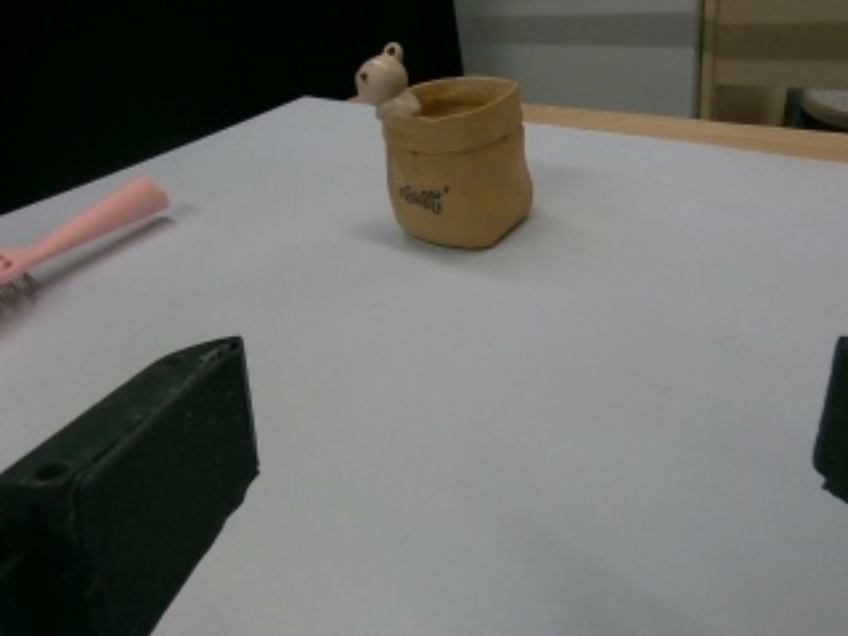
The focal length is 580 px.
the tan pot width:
7.6 centimetres.
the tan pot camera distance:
29.4 centimetres.
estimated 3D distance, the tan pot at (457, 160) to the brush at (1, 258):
30.5 centimetres.
